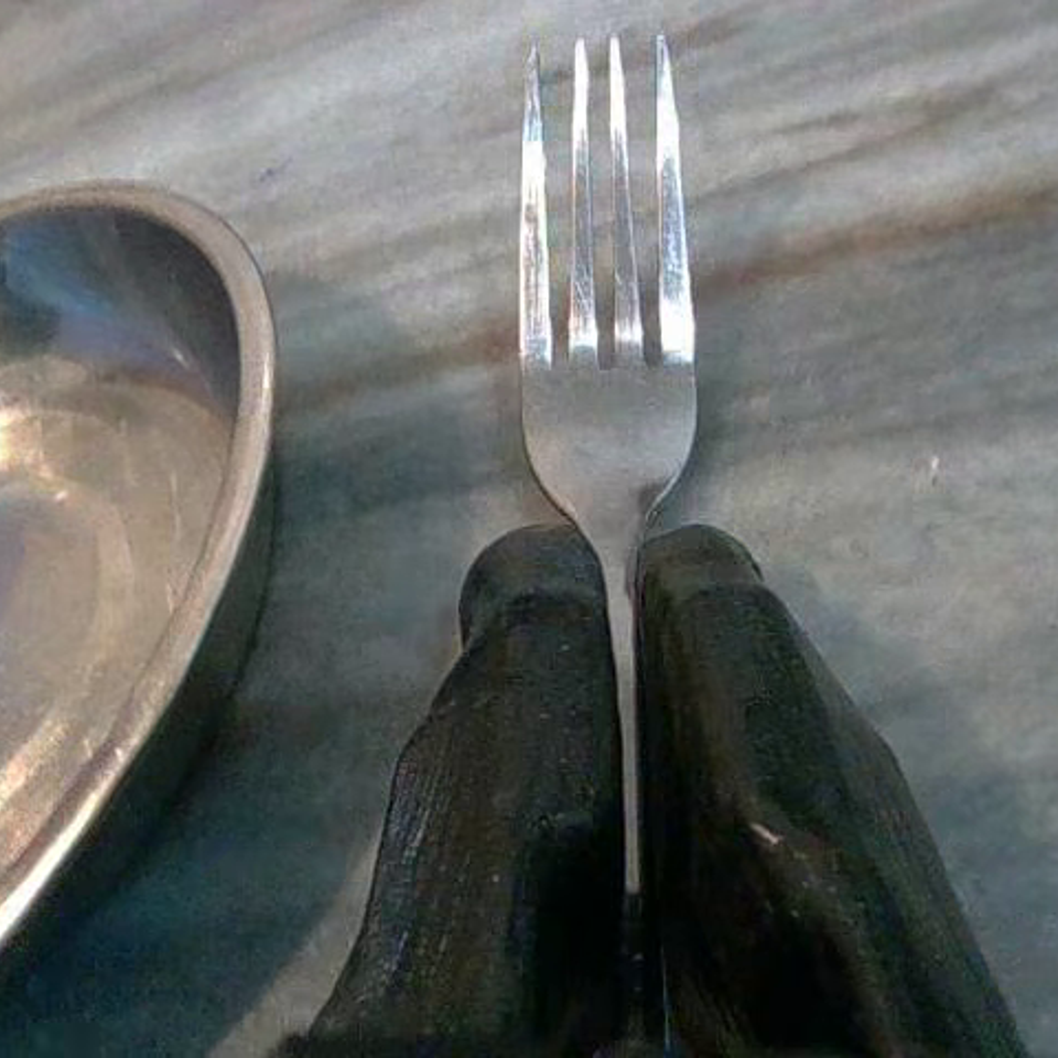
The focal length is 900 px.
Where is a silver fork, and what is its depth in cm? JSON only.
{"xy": [607, 419], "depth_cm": 12.6}
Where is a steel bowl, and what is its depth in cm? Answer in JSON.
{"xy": [45, 375], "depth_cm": 15.9}
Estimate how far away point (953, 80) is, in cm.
14.2
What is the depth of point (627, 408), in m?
0.126
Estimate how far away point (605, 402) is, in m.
0.128
